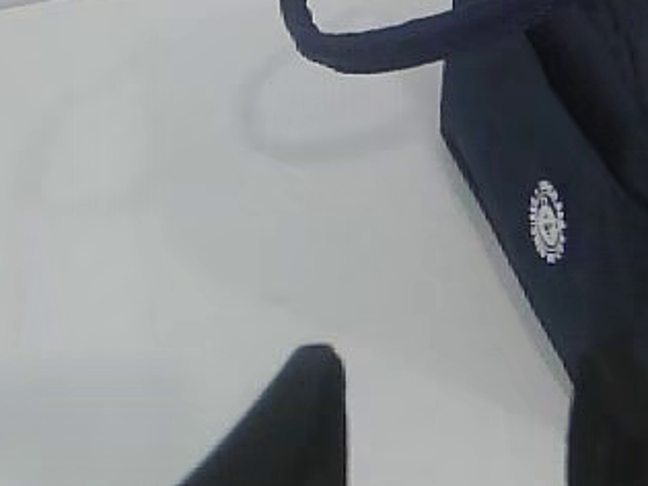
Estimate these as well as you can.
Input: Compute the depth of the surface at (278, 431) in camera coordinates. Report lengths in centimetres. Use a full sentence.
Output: The surface at (278, 431) appears at a camera distance of 9.8cm.
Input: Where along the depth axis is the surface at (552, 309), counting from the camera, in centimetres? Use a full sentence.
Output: Relative to the camera, the surface at (552, 309) sits at a depth of 44.5cm.
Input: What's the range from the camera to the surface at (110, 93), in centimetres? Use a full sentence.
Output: The camera is separated from the surface at (110, 93) by 62.5cm.
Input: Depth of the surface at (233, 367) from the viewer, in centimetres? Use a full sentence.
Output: In this image, the depth of the surface at (233, 367) is roughly 48.1cm.
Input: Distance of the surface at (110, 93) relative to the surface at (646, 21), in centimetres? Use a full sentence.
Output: Measured point to point, the surface at (646, 21) and the surface at (110, 93) are 38.0cm apart.
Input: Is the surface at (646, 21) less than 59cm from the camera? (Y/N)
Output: Y
